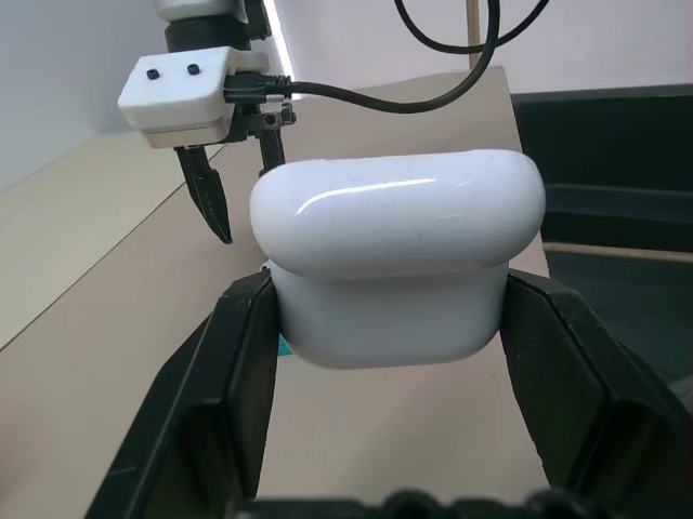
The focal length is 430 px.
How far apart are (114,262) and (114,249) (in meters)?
0.025

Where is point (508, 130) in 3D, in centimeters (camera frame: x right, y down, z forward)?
(15.4, -12.6, 40.3)

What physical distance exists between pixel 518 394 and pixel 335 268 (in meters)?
0.045

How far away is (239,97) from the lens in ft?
0.631

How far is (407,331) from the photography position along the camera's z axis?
88 mm

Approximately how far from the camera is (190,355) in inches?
2.64

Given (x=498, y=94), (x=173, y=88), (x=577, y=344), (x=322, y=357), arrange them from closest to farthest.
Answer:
(x=577, y=344) → (x=322, y=357) → (x=173, y=88) → (x=498, y=94)

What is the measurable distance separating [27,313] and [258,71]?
27.4cm

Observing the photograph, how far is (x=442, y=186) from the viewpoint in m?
0.069

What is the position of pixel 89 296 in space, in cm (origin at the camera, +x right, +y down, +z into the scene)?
(-20.4, 2.7, 33.5)

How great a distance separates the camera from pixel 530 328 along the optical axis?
0.079 metres

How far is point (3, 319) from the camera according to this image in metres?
0.336

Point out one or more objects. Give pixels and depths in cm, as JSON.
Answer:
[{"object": "white case", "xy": [397, 253], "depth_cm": 7.1}]

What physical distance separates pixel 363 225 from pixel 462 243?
0.016 metres

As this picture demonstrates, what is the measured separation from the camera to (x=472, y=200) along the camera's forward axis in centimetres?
6.8

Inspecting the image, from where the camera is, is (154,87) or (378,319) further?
(154,87)

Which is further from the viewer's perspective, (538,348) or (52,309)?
(52,309)

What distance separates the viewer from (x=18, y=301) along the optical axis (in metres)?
0.354
